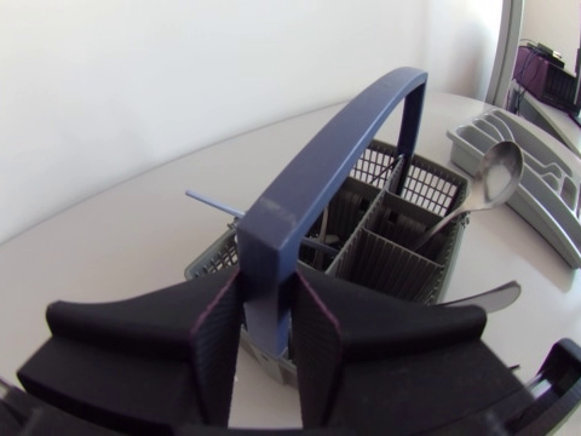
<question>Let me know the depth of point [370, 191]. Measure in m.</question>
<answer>0.242 m</answer>
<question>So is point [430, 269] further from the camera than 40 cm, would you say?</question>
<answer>no</answer>
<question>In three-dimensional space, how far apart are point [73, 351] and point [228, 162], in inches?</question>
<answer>17.1 in</answer>
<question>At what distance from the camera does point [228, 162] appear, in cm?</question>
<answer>44.6 cm</answer>
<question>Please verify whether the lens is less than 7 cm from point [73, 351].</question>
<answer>yes</answer>
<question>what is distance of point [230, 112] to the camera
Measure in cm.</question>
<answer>47.8 cm</answer>
